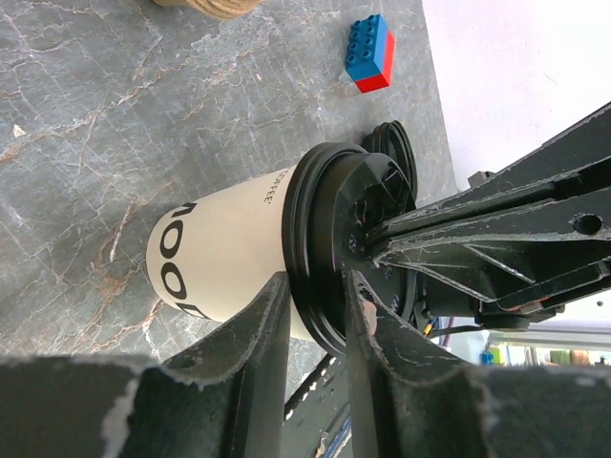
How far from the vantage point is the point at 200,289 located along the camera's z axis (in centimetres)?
18.7

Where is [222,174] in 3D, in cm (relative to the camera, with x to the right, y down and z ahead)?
(-5.2, -3.5, 26.5)

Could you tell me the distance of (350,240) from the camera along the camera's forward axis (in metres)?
0.158

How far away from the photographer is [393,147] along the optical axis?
0.466 meters

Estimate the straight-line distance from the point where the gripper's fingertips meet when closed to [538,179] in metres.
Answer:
0.097

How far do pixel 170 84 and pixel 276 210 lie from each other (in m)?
0.130

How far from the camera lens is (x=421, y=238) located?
16.2 centimetres

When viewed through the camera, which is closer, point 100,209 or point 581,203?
point 581,203

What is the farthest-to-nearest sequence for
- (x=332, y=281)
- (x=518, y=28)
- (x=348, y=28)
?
(x=518, y=28)
(x=348, y=28)
(x=332, y=281)

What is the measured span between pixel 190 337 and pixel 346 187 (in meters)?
0.138

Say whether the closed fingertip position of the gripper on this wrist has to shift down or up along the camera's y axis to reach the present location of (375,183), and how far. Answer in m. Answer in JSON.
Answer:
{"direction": "up", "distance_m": 0.038}

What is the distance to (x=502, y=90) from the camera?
2.162ft

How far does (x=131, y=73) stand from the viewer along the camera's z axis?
218mm

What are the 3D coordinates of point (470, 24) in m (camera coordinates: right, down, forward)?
(0.265, -0.329, 0.650)

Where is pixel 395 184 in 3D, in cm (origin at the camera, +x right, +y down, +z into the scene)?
(4.0, -2.0, 18.2)

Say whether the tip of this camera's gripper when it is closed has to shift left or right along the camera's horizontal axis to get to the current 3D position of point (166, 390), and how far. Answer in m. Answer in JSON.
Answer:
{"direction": "left", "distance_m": 0.017}

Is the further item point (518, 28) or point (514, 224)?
point (518, 28)

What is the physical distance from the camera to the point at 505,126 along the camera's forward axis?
2.217 ft

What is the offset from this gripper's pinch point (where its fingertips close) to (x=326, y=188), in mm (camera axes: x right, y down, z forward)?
(4, -34, 1)

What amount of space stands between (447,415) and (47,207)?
0.190 m

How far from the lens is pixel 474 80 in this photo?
2.213 feet

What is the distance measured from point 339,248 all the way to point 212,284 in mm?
64

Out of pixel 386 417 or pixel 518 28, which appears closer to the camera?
pixel 386 417

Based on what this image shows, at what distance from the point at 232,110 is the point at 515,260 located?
0.643 ft

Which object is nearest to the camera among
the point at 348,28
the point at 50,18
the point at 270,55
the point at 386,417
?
the point at 386,417

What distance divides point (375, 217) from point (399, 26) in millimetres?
475

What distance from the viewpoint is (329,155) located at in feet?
0.524
